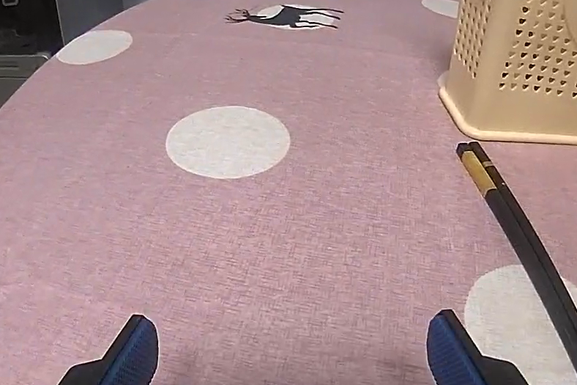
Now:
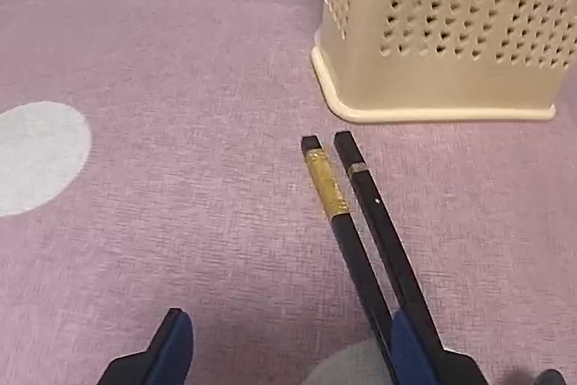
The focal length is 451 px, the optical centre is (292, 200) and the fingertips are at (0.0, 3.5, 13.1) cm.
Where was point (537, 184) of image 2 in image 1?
out of view
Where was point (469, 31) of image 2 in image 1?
[555, 75]
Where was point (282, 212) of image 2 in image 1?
[441, 189]
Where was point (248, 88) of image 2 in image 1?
[401, 112]
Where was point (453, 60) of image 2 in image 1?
[544, 96]
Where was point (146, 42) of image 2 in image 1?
[312, 74]
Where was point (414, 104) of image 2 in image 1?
[519, 128]
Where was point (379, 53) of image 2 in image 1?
[498, 89]
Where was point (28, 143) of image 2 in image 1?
[233, 132]
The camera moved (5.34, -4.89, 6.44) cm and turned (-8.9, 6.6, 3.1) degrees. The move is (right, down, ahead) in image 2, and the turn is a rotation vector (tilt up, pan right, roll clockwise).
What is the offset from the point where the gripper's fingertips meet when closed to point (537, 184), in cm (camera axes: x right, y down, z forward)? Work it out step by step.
Match in image 1: out of view, so can't triangulate
Depth ~ 18.6 cm
Right of the camera ~ 11.3 cm
Down from the camera ~ -0.7 cm
Offset = (right, down, depth) - fingertips = (11.3, -0.7, 18.6) - (0.0, 3.5, 13.1) = (11.3, -4.2, 5.5) cm
Between the fingers? no
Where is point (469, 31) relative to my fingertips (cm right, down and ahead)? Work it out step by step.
Match in image 1: (555, 75)
Lens distortion: too large to triangulate
Depth ~ 16.9 cm
Right of the camera ~ 7.4 cm
Down from the camera ~ -7.0 cm
Offset = (right, down, depth) - fingertips = (7.4, -7.0, 16.9) - (0.0, 3.5, 13.1) = (7.4, -10.5, 3.8) cm
Between the fingers? no
